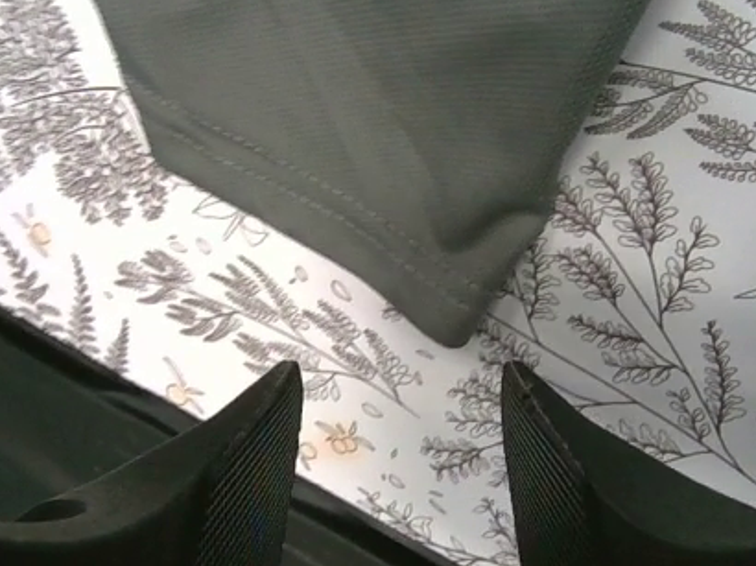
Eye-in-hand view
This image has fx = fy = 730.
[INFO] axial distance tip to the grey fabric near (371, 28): 67 millimeters
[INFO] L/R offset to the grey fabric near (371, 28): left by 7 millimeters
